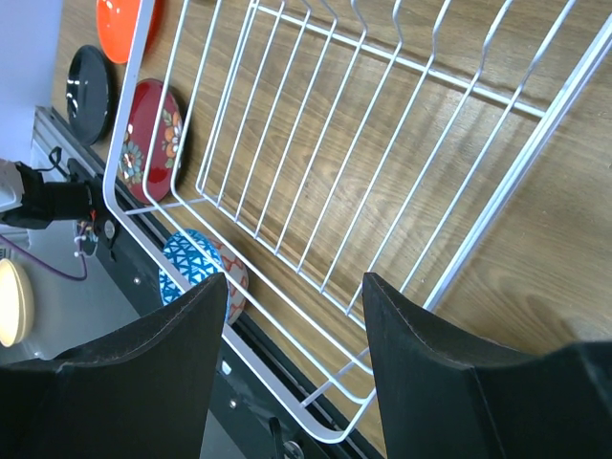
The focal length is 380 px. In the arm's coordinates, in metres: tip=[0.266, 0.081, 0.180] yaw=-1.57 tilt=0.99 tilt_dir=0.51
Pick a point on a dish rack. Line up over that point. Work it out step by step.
Dish rack: pixel (316, 143)
Going straight down, the gripper lands at: (436, 246)
Error right in the picture ≈ -0.108 m
Error up in the picture ≈ 0.089 m
Picture right, in the arm's axes = (cos(yaw), sin(yaw)) = (cos(-1.57), sin(-1.57)) = (0.001, -1.000)
Picture up, in the arm's axes = (-sin(yaw), cos(yaw)) = (1.000, 0.001)
Move = error right * picture right + error up * picture up = -0.108 * (0.001, -1.000) + 0.089 * (1.000, 0.001) = (0.089, 0.108) m
Goal = tip + move = (0.266, 0.081) + (0.089, 0.108) = (0.355, 0.189) m
Length of the move = sqrt(0.089^2 + 0.108^2) = 0.140 m
Lined up before the move (within 0.02 m)? 0.140 >= 0.02, so no
